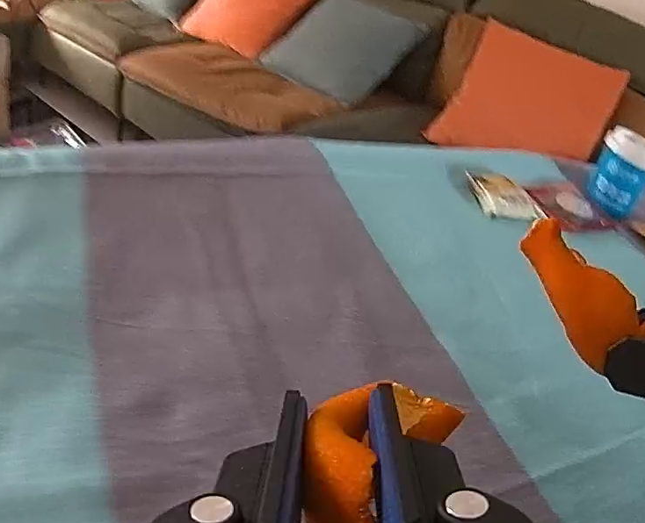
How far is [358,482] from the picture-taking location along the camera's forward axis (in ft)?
0.31

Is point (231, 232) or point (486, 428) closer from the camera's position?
point (486, 428)

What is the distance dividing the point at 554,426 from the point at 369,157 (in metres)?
0.25

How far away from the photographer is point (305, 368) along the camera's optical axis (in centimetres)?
23.4

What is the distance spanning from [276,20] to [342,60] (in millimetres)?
330

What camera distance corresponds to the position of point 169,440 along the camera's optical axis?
18.7cm

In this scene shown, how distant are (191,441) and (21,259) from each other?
5.10 inches

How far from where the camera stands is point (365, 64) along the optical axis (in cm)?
150.5

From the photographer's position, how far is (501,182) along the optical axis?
0.42 m

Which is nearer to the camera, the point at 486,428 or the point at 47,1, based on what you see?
the point at 486,428

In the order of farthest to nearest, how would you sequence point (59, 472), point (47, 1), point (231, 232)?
point (47, 1)
point (231, 232)
point (59, 472)

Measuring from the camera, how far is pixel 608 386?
10.42 inches

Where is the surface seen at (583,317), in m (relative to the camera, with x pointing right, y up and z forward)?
(0.087, -0.019, 0.165)

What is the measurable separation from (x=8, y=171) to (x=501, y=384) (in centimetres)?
30.3

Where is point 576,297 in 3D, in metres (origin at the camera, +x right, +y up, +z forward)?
(0.084, -0.012, 0.165)

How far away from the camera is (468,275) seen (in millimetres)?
322

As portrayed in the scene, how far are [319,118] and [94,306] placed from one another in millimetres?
1167

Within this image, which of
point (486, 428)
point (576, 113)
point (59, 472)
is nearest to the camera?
point (59, 472)

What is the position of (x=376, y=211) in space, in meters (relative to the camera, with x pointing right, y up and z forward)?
(0.035, 0.033, 0.352)

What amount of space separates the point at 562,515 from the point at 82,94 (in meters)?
2.03

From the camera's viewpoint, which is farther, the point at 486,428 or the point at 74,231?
the point at 74,231

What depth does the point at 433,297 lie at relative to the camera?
0.971 feet

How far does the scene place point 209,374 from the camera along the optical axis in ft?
0.71
